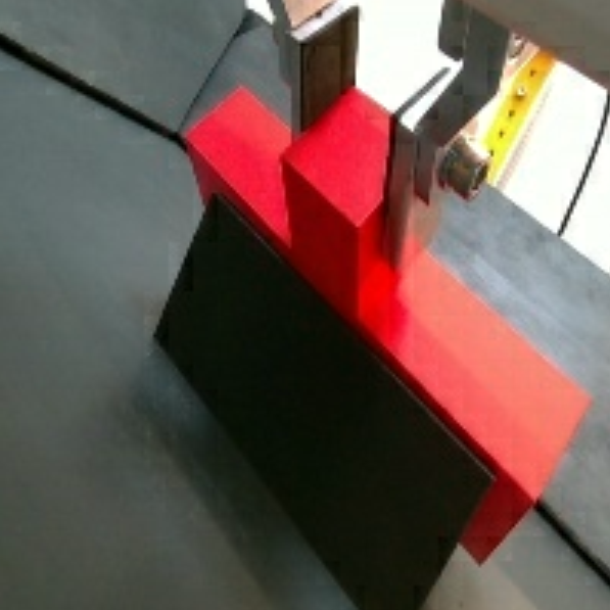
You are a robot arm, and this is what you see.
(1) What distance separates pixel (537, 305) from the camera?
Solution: 15.8 in, roughly.
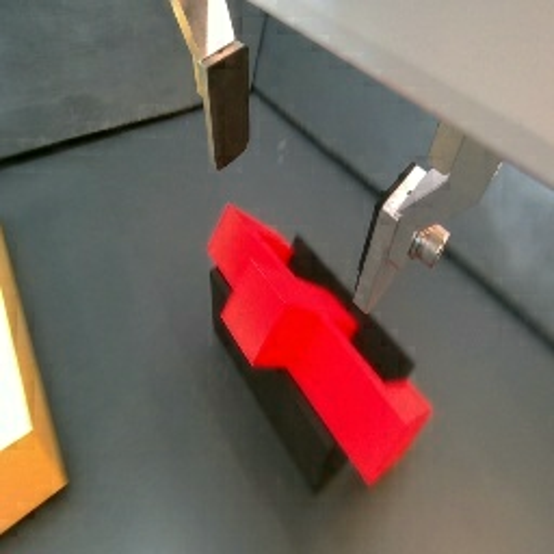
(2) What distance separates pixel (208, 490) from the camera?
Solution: 8.0 in, roughly.
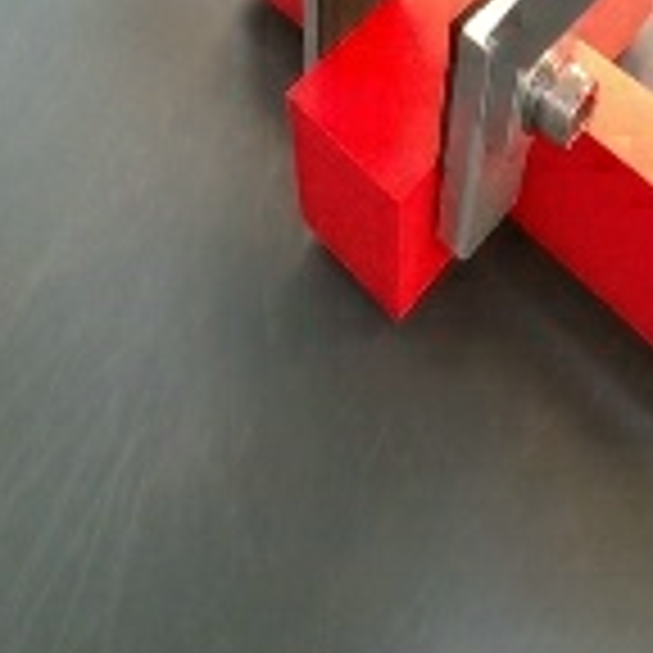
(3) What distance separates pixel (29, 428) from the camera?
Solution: 5.9 in, roughly.
